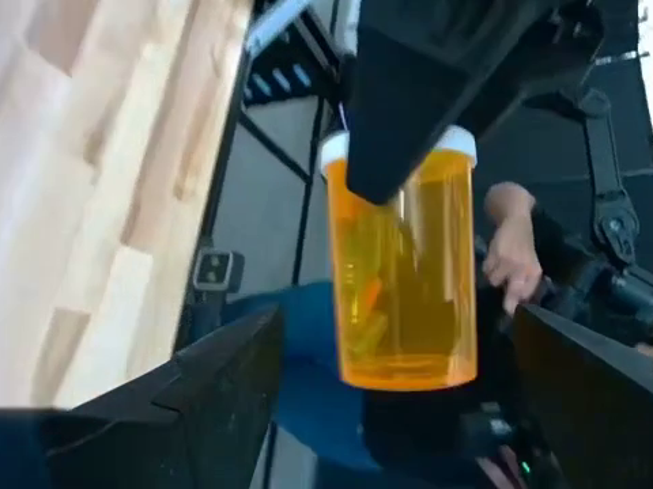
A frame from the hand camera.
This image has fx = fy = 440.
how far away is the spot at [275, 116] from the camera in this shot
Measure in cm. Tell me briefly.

It's roughly 214.8 centimeters from the lens.

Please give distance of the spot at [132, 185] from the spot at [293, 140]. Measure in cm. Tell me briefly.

Just about 189.8 centimeters.

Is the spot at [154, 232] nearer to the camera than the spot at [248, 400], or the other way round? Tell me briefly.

Pretty sure it's the spot at [248, 400].

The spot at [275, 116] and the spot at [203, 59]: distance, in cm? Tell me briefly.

Looks like 164.6 centimeters.

